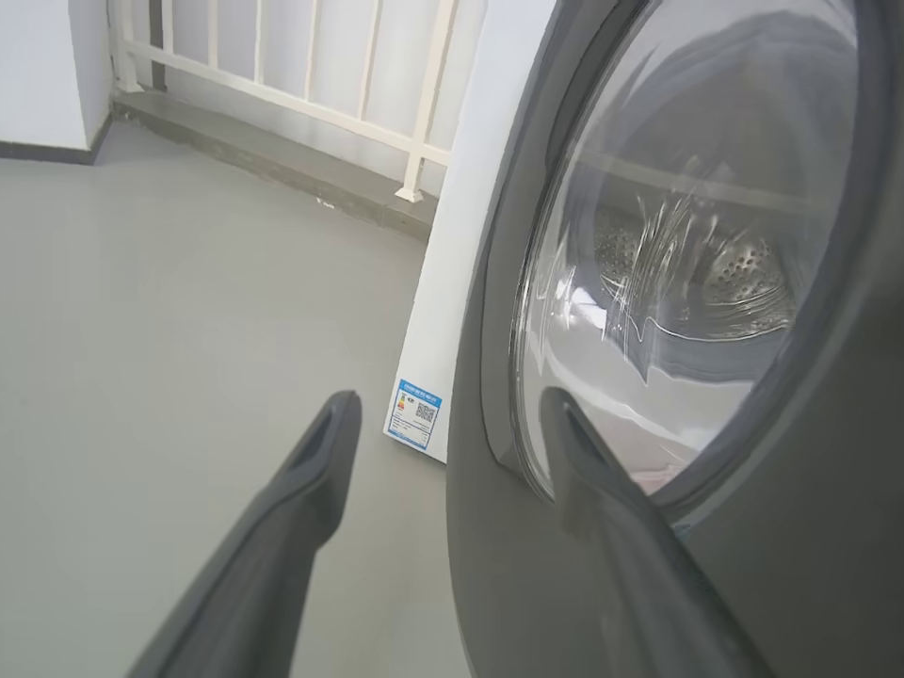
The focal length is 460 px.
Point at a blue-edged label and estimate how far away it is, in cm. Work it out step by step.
Location: (414, 413)
Endpoints: (391, 409), (435, 422)
Size in pixels = √((435 − 391)² + (422 − 409)²) = 46 px
True size ≈ 7.2 cm
Distance = focal length × true size ÷ size in pixels = 460 × 7.2 ÷ 46 = 72.0 cm
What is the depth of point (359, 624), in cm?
51.5
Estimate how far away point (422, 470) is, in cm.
72.0
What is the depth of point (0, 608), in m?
0.44
